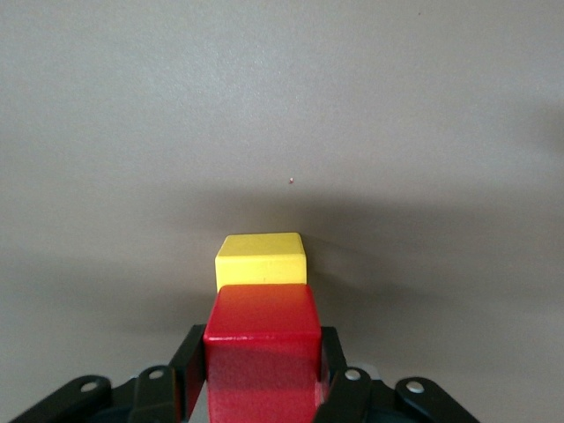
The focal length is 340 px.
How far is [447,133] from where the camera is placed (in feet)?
0.703

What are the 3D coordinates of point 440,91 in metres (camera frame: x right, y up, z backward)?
(0.095, 0.076, -0.208)

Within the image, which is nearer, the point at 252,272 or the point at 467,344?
the point at 252,272

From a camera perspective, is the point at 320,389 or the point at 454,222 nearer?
the point at 320,389

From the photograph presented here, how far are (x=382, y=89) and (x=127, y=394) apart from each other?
20.0 cm

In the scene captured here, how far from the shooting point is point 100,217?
221 millimetres

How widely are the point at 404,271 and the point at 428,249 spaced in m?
0.022

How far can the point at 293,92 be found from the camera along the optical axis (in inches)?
8.12

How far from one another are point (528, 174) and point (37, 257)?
32.9cm

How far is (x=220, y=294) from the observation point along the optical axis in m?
0.173

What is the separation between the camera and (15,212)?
21.9 centimetres

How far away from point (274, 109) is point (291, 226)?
7.4 cm

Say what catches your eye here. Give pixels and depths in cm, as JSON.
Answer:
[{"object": "red block", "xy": [263, 371], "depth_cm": 14.1}, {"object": "yellow cube", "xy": [261, 257], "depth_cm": 18.1}]

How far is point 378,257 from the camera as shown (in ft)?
0.760

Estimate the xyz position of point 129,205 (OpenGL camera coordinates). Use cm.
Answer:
(-10.0, 0.6, -22.0)

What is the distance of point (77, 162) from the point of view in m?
0.213

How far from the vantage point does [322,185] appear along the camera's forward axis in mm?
220

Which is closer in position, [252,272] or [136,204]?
[252,272]
